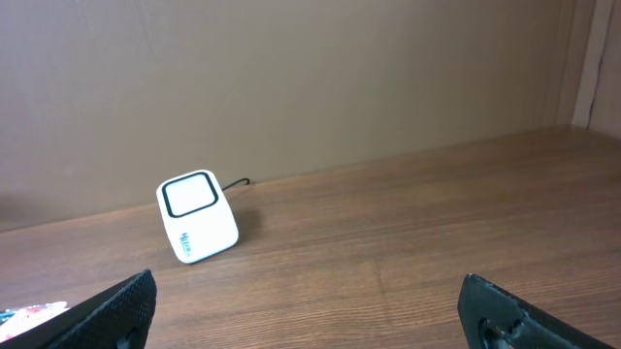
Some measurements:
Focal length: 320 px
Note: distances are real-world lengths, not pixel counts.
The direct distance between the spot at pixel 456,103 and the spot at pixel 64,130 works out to 75 centimeters.
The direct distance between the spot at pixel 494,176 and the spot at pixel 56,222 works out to 85 centimeters.
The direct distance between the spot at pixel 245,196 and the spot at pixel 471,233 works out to 39 centimeters.
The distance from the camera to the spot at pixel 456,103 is 61 centimeters.
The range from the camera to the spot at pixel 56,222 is 65 centimeters.
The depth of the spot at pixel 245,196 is 61 centimeters.
